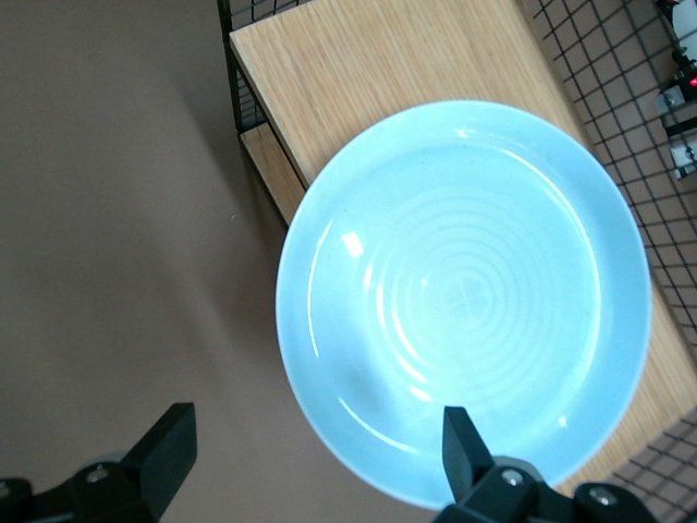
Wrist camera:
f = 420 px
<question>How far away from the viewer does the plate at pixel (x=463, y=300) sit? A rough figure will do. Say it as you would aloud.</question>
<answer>twenty-one centimetres</answer>
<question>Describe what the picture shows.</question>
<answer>A glossy light blue plate hangs over the edge of a wooden surface beside black wire mesh, with black gripper fingers at the bottom of the view and a plain brownish-grey floor to the left.</answer>
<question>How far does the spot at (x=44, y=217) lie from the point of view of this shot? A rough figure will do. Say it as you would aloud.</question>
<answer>thirty-two centimetres</answer>
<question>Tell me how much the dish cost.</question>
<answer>I can't tell its price from the photo.</answer>
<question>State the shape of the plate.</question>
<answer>The plate is round.</answer>
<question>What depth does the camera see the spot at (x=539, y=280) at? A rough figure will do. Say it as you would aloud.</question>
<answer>twenty-one centimetres</answer>
